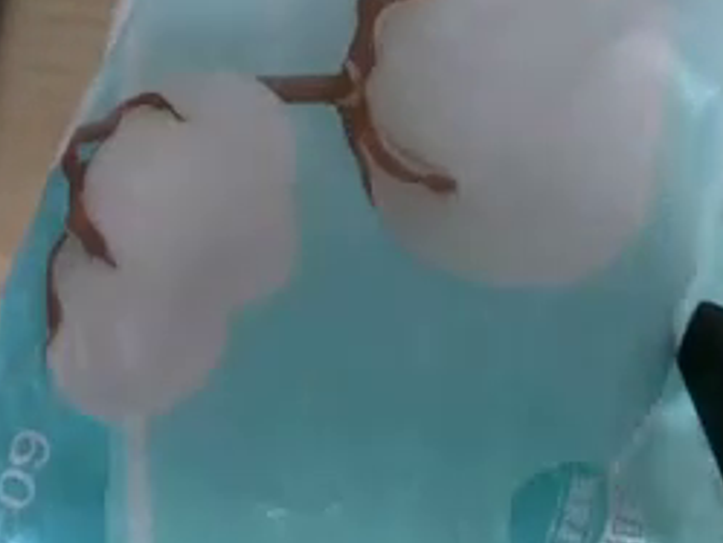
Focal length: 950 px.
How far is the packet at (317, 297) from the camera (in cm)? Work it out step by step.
True size ≈ 8.8 cm
Endpoints: (25, 246), (674, 361)
Size in the image = √((674 − 25)² + (361 − 246)²) = 659 px
Depth = focal length × true size ÷ size in the image = 950 × 8.8 ÷ 659 = 12.7 cm
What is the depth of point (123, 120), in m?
0.13
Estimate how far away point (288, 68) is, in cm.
12.5
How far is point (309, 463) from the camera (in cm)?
11.7
